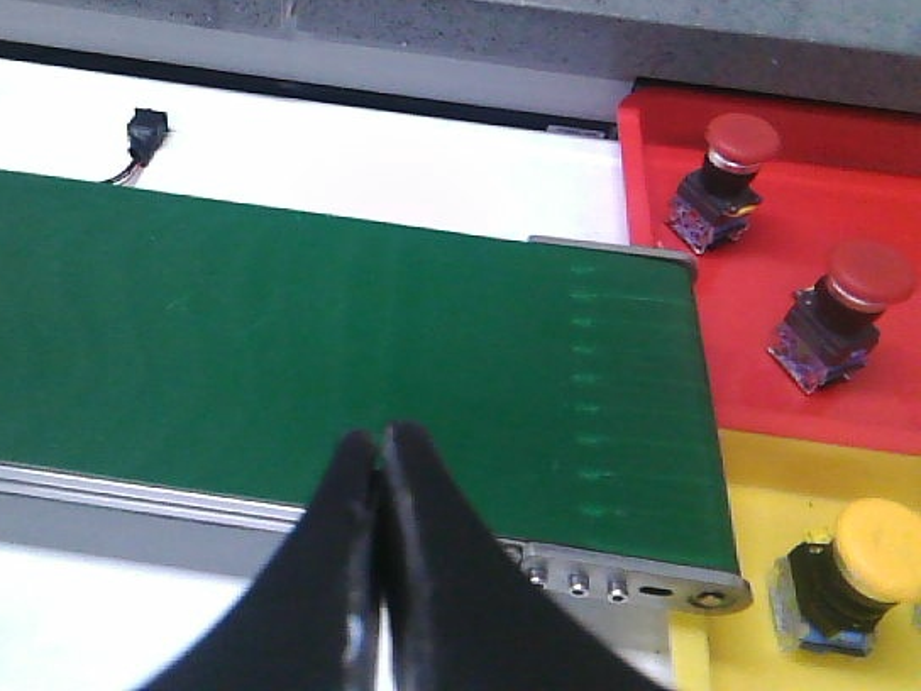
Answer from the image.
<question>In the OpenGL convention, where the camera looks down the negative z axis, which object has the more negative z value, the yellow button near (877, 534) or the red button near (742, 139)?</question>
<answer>the red button</answer>
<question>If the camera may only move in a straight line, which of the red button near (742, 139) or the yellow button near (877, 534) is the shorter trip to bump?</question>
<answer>the yellow button</answer>
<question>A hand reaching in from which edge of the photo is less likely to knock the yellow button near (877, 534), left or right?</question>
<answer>left</answer>
